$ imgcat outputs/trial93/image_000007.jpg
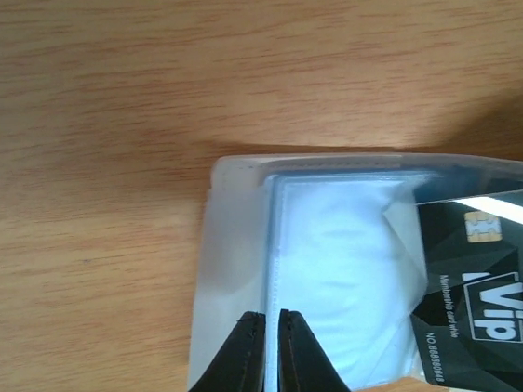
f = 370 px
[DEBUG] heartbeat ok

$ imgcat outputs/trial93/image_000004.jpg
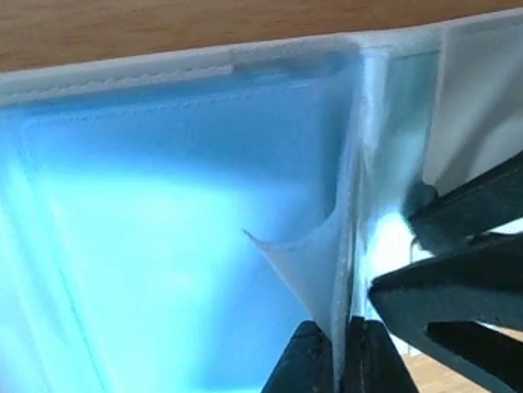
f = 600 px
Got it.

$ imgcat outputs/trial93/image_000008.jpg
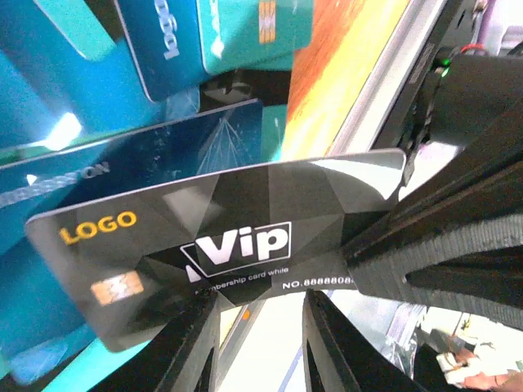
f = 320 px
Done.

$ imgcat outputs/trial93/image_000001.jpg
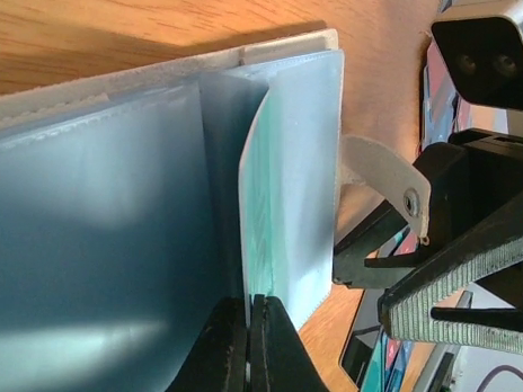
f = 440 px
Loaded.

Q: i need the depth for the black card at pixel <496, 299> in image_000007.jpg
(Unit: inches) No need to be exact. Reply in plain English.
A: Along the camera's viewing axis, the black card at pixel <496, 299> in image_000007.jpg is 4 inches out.
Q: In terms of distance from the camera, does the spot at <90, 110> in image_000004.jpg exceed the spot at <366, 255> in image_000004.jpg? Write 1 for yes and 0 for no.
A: 0
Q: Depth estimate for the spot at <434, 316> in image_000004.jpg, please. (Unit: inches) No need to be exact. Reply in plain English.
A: Seen from the camera, the spot at <434, 316> in image_000004.jpg lies at a depth of 5 inches.
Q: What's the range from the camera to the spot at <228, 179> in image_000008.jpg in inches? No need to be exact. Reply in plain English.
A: Looking through the camera, the spot at <228, 179> in image_000008.jpg is about 3 inches away.
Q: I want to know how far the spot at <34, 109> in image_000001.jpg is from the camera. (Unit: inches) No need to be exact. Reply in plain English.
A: The spot at <34, 109> in image_000001.jpg appears at a camera distance of 3 inches.
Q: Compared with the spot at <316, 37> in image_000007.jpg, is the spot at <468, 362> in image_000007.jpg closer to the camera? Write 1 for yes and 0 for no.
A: 0
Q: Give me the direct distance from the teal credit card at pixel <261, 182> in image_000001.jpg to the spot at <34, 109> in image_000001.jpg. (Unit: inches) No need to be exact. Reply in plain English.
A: As the crow flies, the teal credit card at pixel <261, 182> in image_000001.jpg to the spot at <34, 109> in image_000001.jpg is 2 inches.
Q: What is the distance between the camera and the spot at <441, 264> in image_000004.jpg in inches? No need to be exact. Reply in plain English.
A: From the lens, the spot at <441, 264> in image_000004.jpg is about 4 inches away.
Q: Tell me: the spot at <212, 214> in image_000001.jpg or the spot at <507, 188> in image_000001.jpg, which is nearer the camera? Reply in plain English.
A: Of the spot at <212, 214> in image_000001.jpg and the spot at <507, 188> in image_000001.jpg, the shallower in depth is the spot at <212, 214> in image_000001.jpg.
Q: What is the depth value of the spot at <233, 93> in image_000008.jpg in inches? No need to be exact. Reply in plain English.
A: Relative to the camera, the spot at <233, 93> in image_000008.jpg sits at a depth of 4 inches.
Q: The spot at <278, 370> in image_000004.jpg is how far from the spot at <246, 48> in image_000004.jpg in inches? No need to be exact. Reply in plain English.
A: Measured point to point, the spot at <246, 48> in image_000004.jpg and the spot at <278, 370> in image_000004.jpg are 3 inches apart.
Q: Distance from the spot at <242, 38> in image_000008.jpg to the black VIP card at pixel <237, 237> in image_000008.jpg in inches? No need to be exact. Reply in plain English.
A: The estimated distance from the spot at <242, 38> in image_000008.jpg to the black VIP card at pixel <237, 237> in image_000008.jpg is 2 inches.
